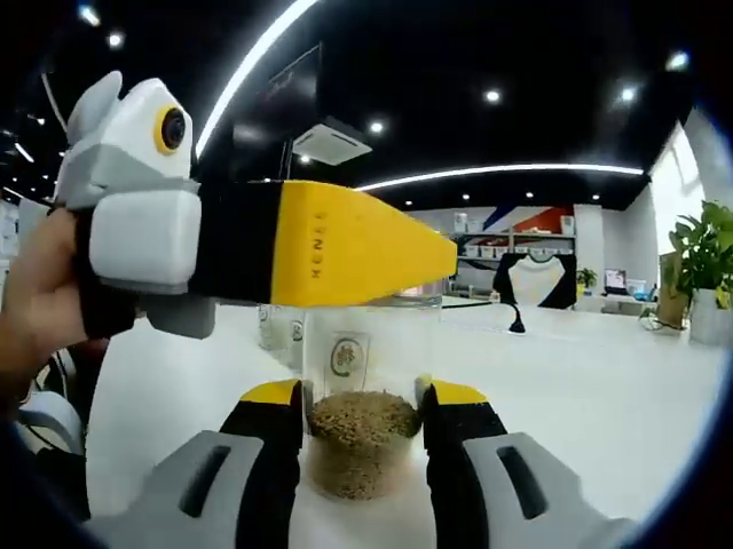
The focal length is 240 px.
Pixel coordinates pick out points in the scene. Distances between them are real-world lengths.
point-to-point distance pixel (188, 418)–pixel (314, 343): 12.7cm
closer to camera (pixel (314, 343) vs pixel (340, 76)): pixel (314, 343)
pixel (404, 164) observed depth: 407.5cm
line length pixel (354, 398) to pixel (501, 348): 33.7cm
